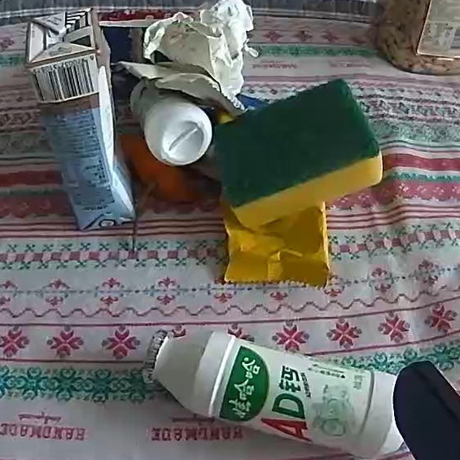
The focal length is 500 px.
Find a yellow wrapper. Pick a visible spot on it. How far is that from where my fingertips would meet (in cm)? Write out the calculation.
Where the fingertips would meet: pixel (191, 361), depth ≈ 12.9 cm
Yellow wrapper: pixel (276, 251), depth ≈ 26.8 cm
Forward = object depth − fingertip depth = 26.8 − 12.9 = 13.9 cm
Right of the fingertips ≈ 4.7 cm
Down from the fingertips ≈ -2.1 cm
Straight-line distance = √(forward² + right² + down²) = √(13.9² + 4.7² + (-2.1)²) = 14.8 cm
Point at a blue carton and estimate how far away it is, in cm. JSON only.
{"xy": [81, 124], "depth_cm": 23.1}
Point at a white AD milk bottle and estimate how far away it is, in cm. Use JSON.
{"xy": [278, 395], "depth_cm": 19.0}
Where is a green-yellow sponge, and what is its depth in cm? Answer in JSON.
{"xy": [295, 149], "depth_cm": 26.1}
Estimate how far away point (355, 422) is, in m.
0.181
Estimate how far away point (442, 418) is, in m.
0.086
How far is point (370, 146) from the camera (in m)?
0.244
